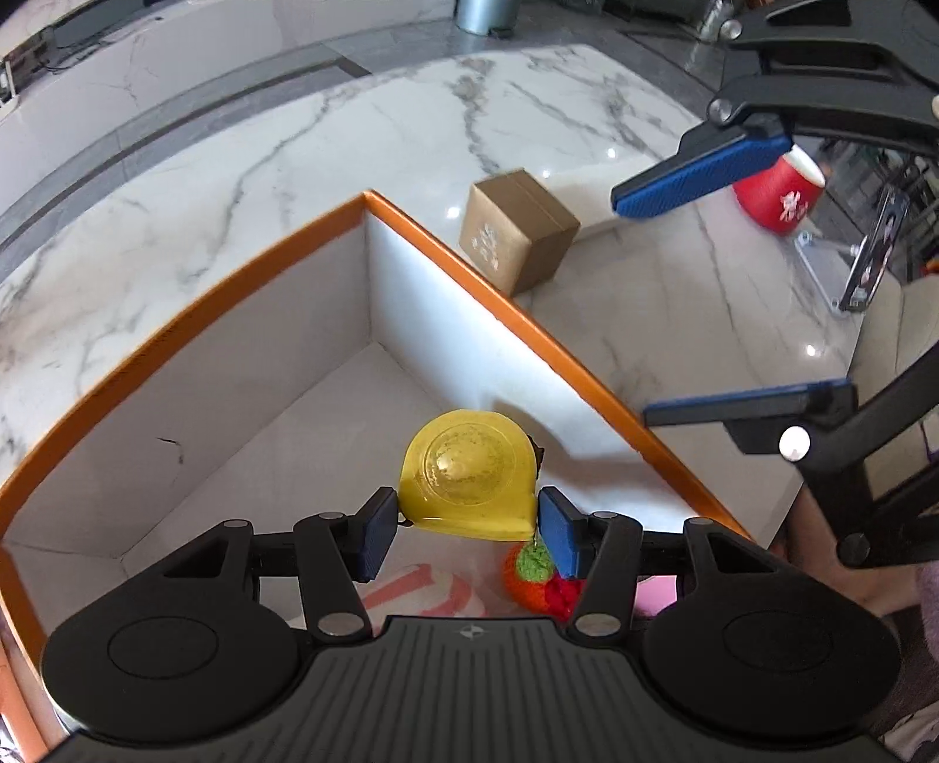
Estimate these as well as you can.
In the frame, the yellow tape measure relative to the red cup is on the left.
the depth move for the brown cardboard cube @ (x=517, y=232) to reach the yellow tape measure, relative to the camera, is closer
Horizontal move in the image needed to bring the brown cardboard cube @ (x=517, y=232) to the red cup: right.
The depth of the yellow tape measure relative to the red cup, from the camera's perspective: closer.
The side of the image the orange-rimmed white box @ (x=517, y=318) must move toward to reach the red cup is the right.
